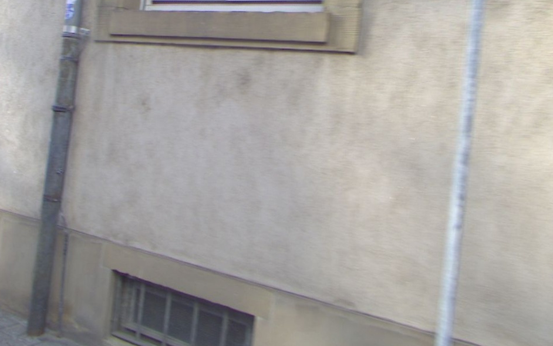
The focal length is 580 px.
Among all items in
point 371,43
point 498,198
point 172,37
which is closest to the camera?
point 498,198

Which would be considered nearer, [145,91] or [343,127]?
[343,127]

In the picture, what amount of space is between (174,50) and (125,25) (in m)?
0.37

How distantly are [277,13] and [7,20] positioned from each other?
2.16 metres

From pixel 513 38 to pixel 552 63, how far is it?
181 mm

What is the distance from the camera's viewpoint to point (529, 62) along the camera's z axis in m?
2.42

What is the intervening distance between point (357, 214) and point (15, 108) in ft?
8.16

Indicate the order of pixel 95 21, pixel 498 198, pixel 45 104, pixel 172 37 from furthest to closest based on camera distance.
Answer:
pixel 45 104 > pixel 95 21 > pixel 172 37 > pixel 498 198

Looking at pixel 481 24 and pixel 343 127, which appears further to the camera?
pixel 343 127

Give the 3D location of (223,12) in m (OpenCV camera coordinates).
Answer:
(-0.31, -0.90, 3.30)

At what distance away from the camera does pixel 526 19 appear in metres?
2.42

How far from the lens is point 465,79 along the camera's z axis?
2522mm

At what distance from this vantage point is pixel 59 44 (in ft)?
11.9

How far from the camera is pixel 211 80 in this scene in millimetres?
3094

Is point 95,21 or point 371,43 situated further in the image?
point 95,21

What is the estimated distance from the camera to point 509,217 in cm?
244

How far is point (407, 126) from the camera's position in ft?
8.62

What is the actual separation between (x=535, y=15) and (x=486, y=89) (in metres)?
0.37

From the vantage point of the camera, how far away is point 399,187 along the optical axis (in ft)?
8.64

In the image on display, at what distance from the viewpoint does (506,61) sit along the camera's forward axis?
2.45m

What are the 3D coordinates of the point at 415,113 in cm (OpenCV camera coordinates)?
(62, -26, 262)

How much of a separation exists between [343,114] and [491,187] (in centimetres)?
71

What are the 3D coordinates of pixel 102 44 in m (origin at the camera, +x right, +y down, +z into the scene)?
(-1.06, -0.75, 3.42)
